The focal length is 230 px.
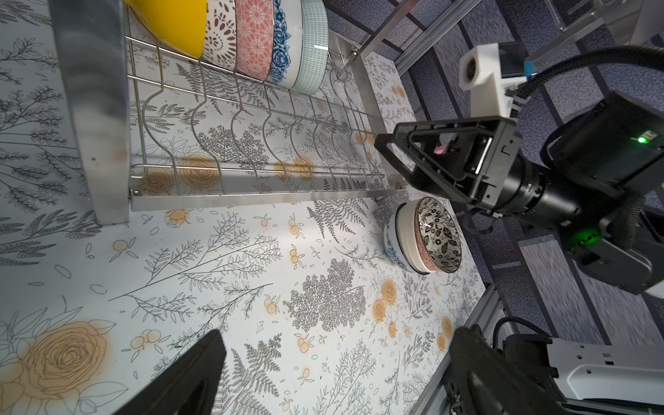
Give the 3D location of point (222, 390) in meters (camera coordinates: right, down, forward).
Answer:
(-0.103, 0.157, 0.212)

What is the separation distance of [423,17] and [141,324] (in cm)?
89.1

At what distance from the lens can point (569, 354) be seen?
1.160 ft

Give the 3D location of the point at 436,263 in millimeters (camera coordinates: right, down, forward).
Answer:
(168, 89, 386)

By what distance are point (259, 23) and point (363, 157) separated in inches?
11.40

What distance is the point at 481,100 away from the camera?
0.754ft

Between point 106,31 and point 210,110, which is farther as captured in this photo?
point 210,110

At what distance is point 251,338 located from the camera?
24.2 cm

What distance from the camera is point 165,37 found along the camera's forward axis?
8.76 inches

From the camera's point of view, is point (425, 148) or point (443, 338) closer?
point (425, 148)

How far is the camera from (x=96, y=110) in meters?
0.104

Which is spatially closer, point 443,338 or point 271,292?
point 271,292

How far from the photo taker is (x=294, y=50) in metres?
0.265

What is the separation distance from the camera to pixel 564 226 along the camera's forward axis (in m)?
0.228

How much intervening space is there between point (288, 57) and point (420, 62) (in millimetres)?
684

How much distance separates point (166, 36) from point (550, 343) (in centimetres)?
64.4

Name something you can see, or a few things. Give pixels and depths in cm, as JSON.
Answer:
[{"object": "yellow bowl", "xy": [176, 21], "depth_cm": 20.6}, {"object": "pale green bowl", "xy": [313, 46], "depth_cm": 27.9}]

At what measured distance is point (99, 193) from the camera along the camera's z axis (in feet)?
0.496
